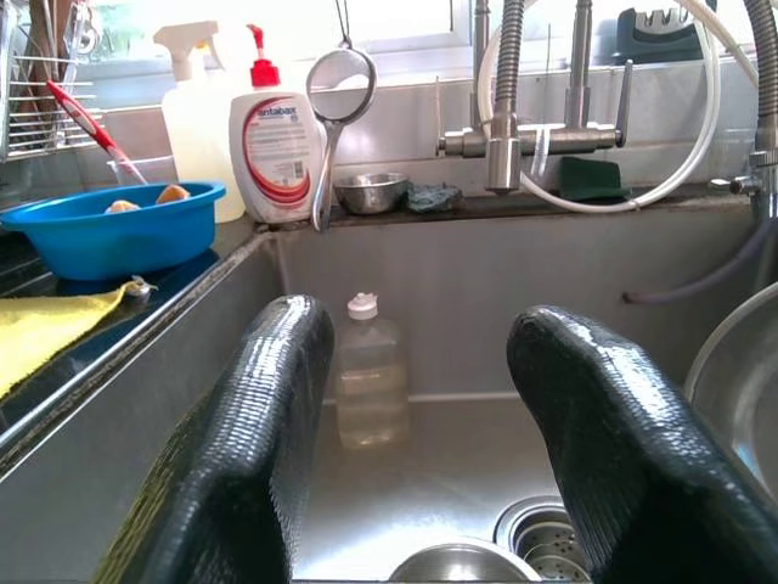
To put the bottle at pixel (371, 392) where the soap dispenser at pixel (196, 108) is, should it go right or left in the photo?
=> left
Which direction, right or left, gets the bottle at pixel (371, 392) over to the drain at pixel (536, 529)?
=> right
Is the bottle at pixel (371, 392) thinner than 0.03 metres across?
=> no
